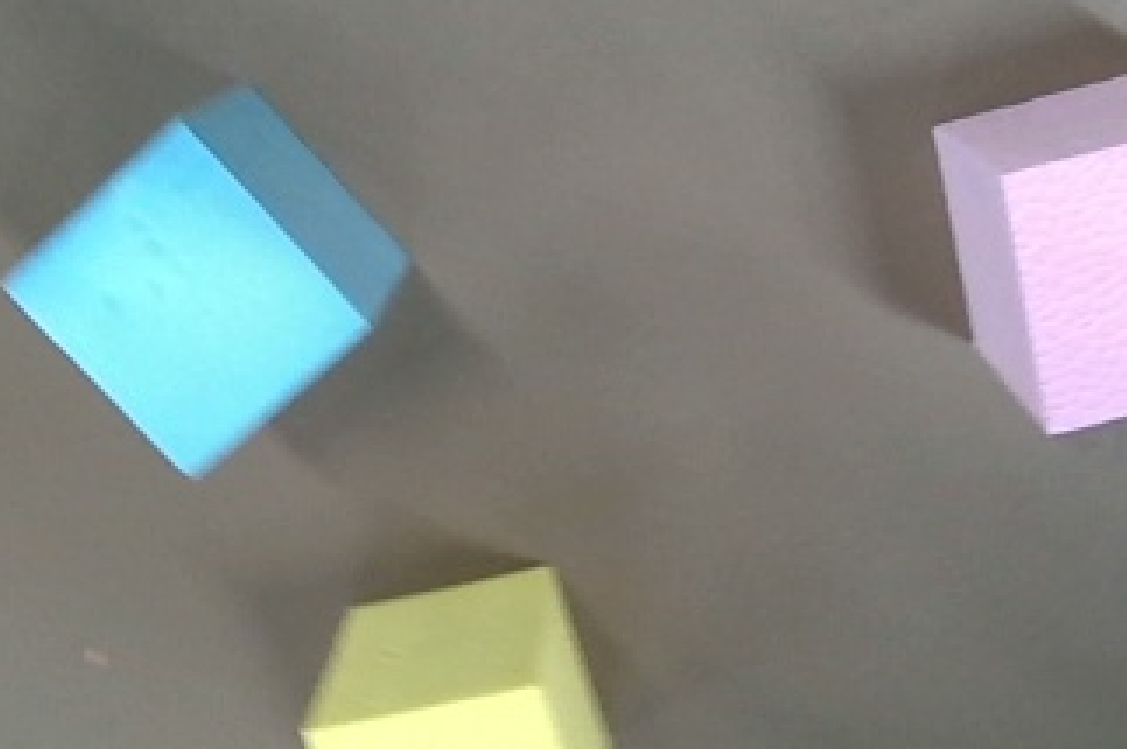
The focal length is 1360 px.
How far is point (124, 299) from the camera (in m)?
0.31
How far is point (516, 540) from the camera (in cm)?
38.3
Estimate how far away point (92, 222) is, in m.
0.30
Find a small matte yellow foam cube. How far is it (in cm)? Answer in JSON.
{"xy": [460, 747], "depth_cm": 33.1}
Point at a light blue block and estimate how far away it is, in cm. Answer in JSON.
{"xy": [225, 267], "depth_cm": 30.2}
